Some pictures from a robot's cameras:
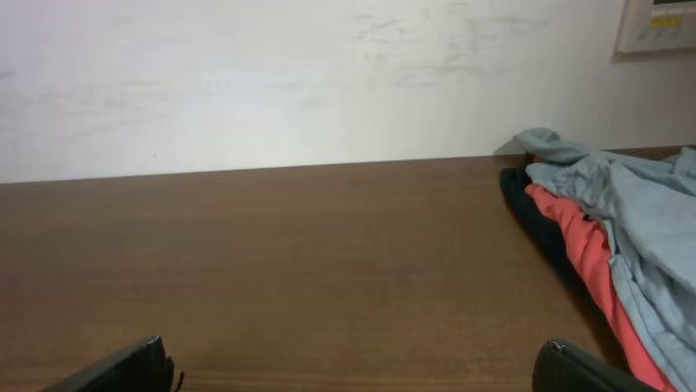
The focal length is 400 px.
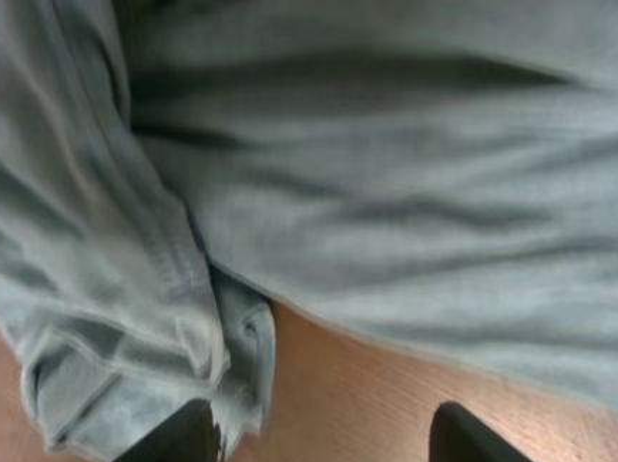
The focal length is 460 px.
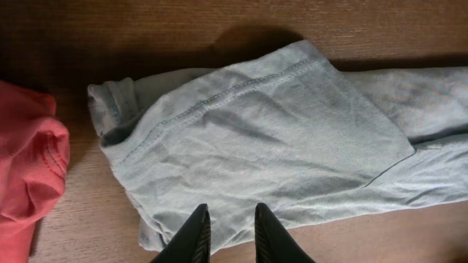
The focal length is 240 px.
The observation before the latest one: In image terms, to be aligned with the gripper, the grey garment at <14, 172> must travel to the right.
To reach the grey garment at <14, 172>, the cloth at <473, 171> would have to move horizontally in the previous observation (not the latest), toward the left.
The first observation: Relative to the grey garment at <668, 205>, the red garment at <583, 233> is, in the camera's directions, 6.7cm to the left, 2.5cm down and 1.2cm forward.
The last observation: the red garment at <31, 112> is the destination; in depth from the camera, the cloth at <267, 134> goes closer
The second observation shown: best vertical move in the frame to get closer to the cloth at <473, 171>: up
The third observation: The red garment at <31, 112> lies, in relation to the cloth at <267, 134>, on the left side of it in the image.
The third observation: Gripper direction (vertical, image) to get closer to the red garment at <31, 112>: up.
